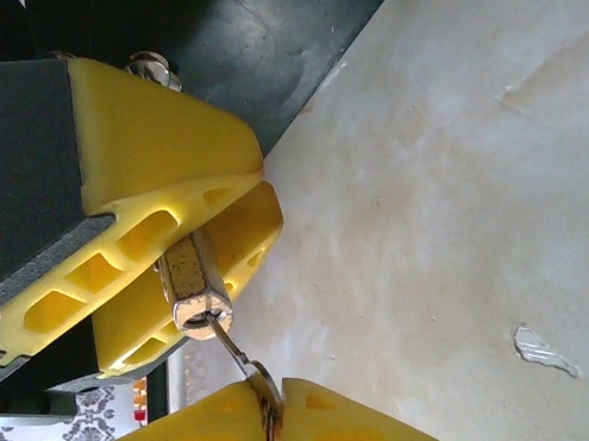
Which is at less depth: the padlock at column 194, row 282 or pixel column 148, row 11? padlock at column 194, row 282
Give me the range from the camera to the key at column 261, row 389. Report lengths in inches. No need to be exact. 3
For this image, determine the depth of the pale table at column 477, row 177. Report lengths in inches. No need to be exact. 4
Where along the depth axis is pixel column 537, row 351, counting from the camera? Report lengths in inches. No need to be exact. 3
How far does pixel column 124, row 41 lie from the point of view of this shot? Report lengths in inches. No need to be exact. 5
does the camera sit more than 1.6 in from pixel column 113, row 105 Yep.
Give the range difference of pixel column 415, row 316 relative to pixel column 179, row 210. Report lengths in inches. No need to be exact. 1
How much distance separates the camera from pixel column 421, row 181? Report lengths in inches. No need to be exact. 4
